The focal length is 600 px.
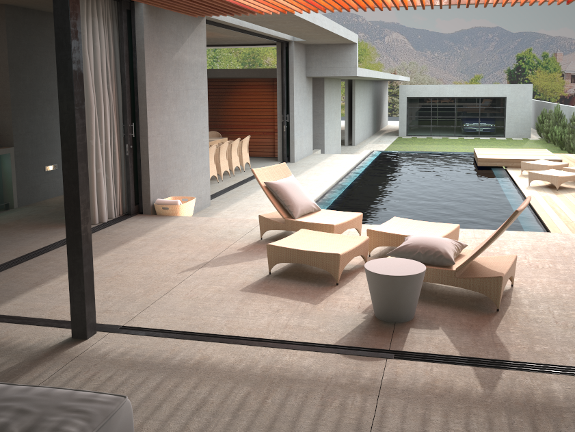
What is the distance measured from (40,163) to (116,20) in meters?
2.79

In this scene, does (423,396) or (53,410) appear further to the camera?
(423,396)

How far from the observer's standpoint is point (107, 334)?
449 centimetres

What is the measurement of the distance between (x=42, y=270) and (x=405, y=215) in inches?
224

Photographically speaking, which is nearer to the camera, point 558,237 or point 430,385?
point 430,385

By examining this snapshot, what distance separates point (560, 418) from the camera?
3.28 metres

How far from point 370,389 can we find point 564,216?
710 centimetres

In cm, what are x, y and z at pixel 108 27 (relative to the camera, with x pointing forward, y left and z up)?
(795, 239, 252)

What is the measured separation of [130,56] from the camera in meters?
8.21

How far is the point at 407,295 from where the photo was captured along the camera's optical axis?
15.0ft

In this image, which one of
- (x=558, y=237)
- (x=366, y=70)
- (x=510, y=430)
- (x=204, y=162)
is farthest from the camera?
(x=366, y=70)

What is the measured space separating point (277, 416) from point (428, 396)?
34.5 inches

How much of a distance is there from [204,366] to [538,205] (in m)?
8.15

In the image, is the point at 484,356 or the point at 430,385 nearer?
the point at 430,385

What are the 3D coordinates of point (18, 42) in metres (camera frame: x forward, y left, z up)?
(8.85, 3.97, 2.56)

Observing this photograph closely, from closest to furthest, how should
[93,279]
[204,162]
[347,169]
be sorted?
[93,279] < [204,162] < [347,169]

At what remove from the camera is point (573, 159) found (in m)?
16.5

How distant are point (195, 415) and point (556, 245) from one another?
16.0 feet

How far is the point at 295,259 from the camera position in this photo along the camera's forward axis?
18.6 feet

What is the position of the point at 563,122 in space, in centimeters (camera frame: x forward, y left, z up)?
(2432, -1139, 382)

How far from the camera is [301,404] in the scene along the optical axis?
137 inches

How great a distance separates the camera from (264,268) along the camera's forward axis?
606 cm

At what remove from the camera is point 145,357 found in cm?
411
